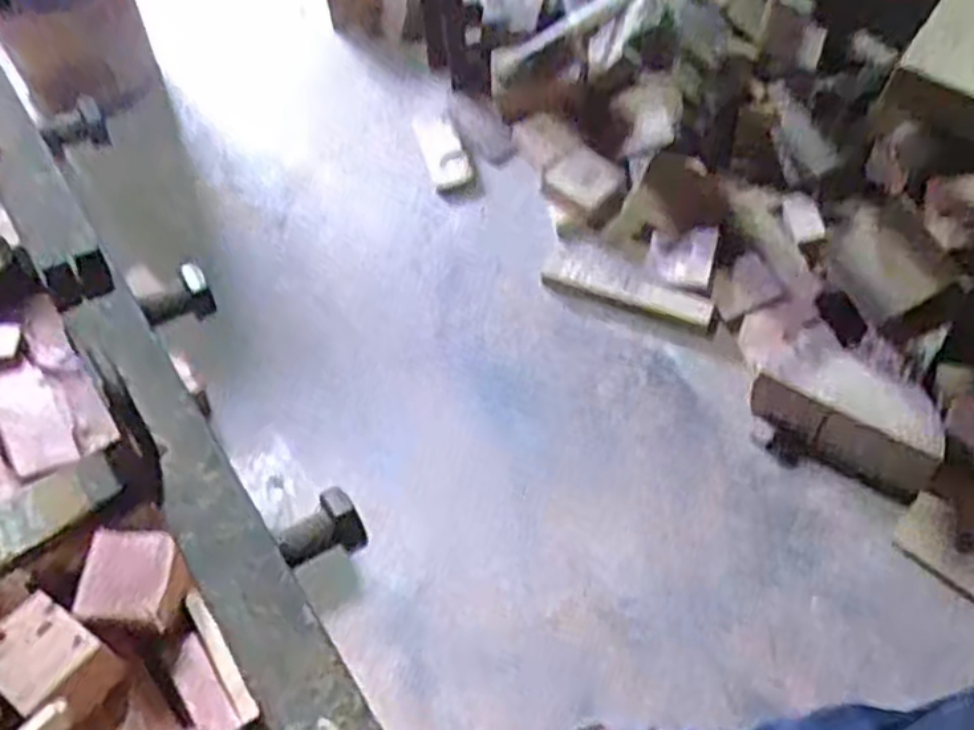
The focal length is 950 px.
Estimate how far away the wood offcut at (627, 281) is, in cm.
165.0
